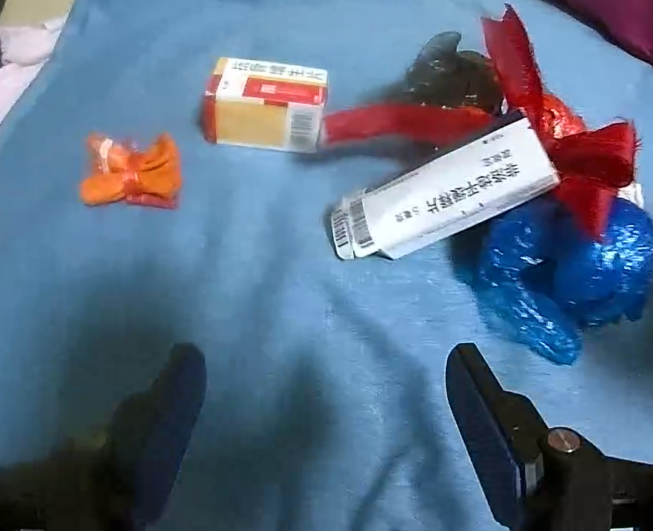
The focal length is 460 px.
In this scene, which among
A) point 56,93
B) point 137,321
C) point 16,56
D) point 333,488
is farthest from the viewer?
point 16,56

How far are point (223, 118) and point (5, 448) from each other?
0.249 m

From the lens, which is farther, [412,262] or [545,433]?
[412,262]

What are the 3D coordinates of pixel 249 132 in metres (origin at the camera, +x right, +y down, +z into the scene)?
(-0.053, -0.091, 0.301)

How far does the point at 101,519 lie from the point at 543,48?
20.07 inches

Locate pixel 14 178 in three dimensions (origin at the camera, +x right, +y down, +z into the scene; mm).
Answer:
(-253, -66, 299)

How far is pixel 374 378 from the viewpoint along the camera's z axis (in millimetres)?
213

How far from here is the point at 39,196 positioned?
286 millimetres

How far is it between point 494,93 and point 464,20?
246 mm

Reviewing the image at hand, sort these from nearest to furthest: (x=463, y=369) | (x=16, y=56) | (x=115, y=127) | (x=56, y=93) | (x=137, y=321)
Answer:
(x=463, y=369) < (x=137, y=321) < (x=115, y=127) < (x=56, y=93) < (x=16, y=56)

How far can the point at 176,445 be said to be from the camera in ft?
0.299

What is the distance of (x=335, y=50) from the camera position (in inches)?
15.53

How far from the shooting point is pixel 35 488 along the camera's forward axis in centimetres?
6.4

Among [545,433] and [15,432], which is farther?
[15,432]

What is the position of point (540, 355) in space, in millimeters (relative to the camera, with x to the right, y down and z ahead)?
(111, 48, 215)

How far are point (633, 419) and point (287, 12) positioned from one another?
49.4 cm

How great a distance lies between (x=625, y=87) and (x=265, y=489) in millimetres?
476

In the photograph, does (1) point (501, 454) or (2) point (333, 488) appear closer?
(1) point (501, 454)

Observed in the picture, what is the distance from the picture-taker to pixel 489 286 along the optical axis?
224 millimetres

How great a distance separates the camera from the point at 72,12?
44.2 centimetres

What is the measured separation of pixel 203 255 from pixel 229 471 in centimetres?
12.3

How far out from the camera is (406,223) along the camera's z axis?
0.753 feet

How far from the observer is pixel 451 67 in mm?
268
